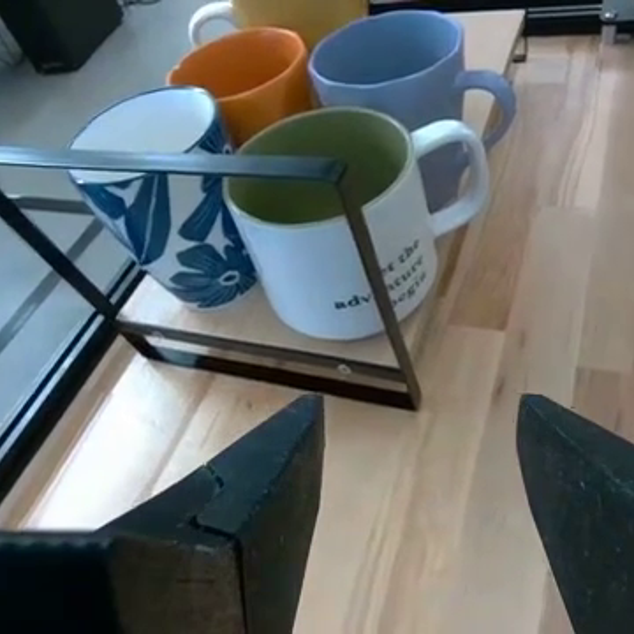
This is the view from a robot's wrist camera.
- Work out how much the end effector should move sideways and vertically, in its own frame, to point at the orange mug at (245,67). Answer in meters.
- 0.096 meters left / 0.085 meters up
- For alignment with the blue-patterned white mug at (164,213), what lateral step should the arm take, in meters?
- 0.114 meters left
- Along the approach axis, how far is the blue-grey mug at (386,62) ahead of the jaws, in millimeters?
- Approximately 291 millimeters
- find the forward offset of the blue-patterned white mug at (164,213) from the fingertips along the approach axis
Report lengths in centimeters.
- Approximately 18.1 centimeters
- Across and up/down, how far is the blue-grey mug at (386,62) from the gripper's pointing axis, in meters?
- 0.006 meters left / 0.087 meters up
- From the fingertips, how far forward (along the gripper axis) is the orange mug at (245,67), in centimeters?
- Approximately 30.4 centimeters
